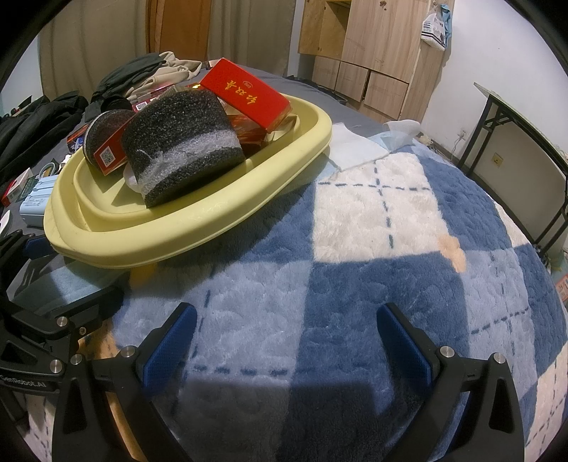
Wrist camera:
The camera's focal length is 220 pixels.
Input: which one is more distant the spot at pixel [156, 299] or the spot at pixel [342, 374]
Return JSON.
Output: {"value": "spot at pixel [156, 299]"}
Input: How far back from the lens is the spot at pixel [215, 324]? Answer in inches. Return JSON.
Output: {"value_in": 4.1}
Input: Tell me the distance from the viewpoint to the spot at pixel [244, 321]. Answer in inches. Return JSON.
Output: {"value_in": 4.2}
